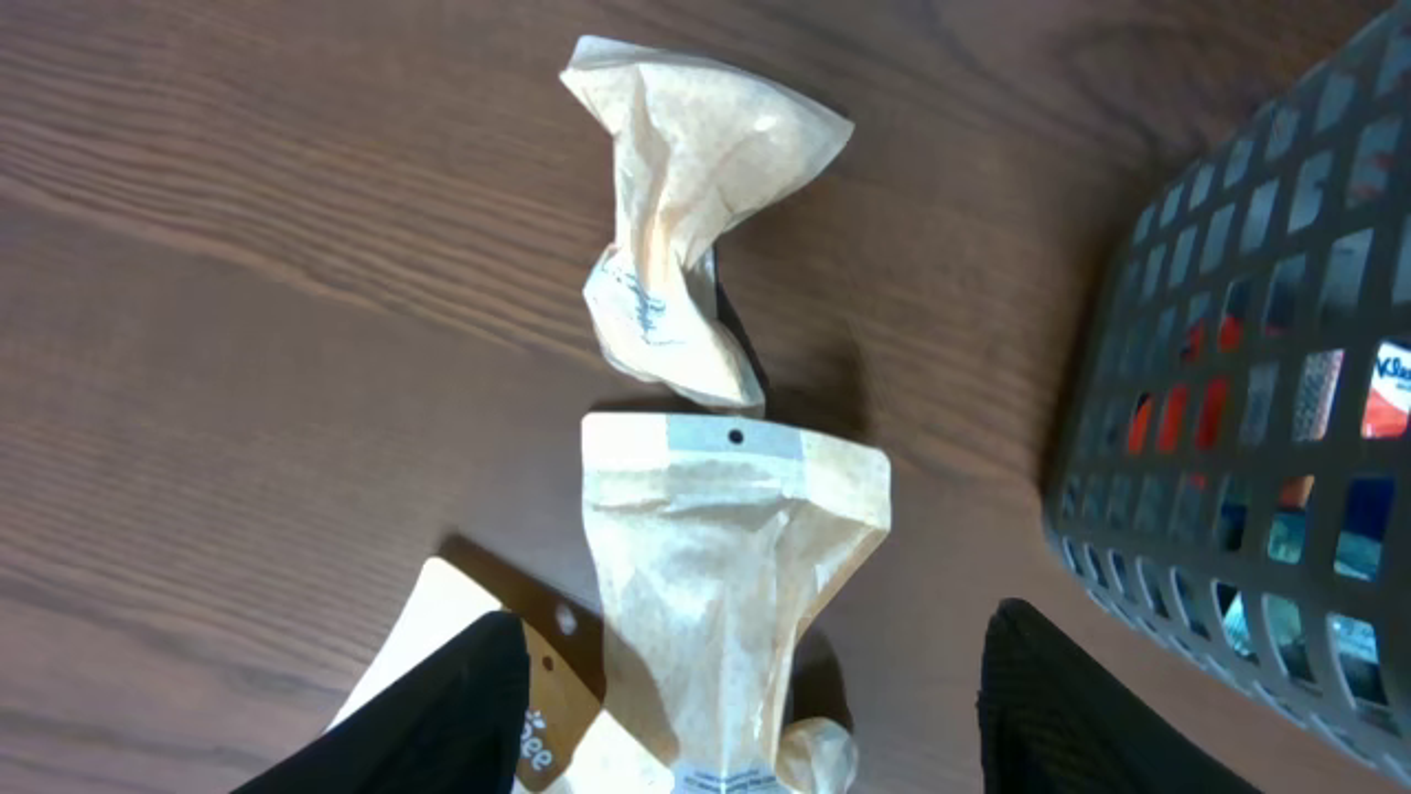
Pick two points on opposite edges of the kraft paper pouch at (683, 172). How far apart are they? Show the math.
True size: about 15.7 cm
Edge pixels: (621, 369), (718, 64)
Apparent size = sqrt((718 - 621)^2 + (369 - 64)^2) = 320 px
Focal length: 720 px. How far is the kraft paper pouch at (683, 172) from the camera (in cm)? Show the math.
Distance = focal length * true size / apparent size = 720 * 15.7 / 320 = 35.3 cm
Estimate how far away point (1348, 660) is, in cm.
16.3
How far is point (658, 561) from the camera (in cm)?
34.5
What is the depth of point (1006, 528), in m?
0.378
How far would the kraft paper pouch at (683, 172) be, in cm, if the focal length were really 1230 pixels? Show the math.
Distance = focal length * true size / apparent size = 1230 * 15.7 / 320 = 60.3 cm
